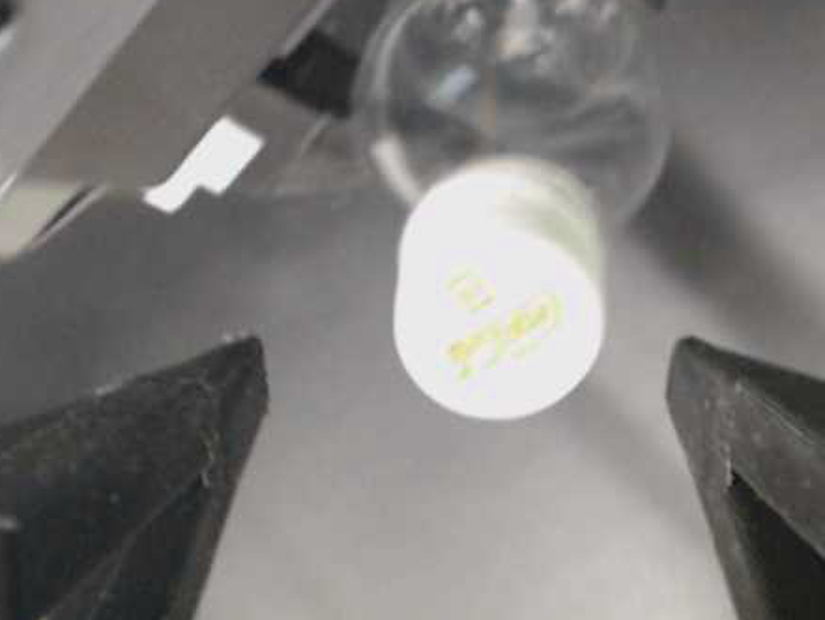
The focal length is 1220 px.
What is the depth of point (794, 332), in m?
0.41
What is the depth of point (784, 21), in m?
0.35
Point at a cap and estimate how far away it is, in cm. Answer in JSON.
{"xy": [500, 248], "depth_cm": 17.7}
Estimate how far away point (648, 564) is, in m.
0.46
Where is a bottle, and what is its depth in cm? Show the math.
Location: (509, 85)
Endpoints: (382, 172), (660, 122)
Span in the image = √((660 - 382)² + (172 - 122)²) = 282 px
True span ≈ 5.7 cm
Distance from the camera = focal length × true span / span in the image = 1220 × 5.7 / 282 = 24.7 cm
